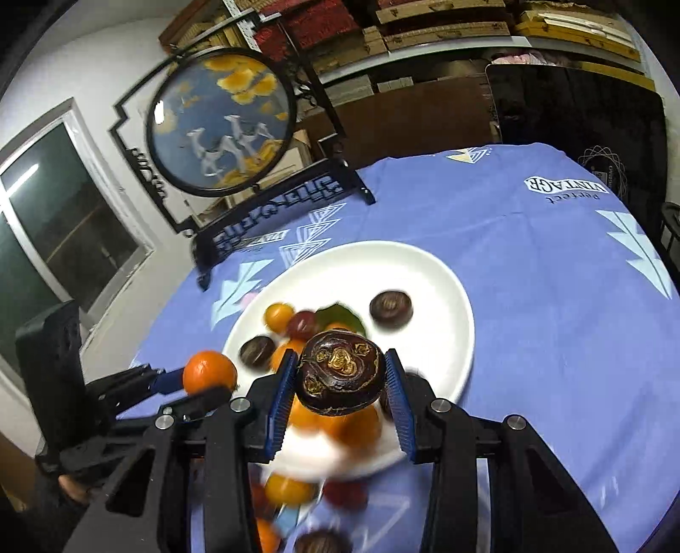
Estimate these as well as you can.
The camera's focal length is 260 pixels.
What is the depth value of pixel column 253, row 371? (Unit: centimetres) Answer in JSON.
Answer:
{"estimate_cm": 26.4}
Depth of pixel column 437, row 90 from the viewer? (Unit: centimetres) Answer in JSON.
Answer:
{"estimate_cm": 78.9}
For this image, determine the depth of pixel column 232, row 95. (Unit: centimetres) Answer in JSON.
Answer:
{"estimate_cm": 35.0}
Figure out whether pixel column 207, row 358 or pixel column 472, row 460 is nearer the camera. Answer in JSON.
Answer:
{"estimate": "pixel column 472, row 460"}
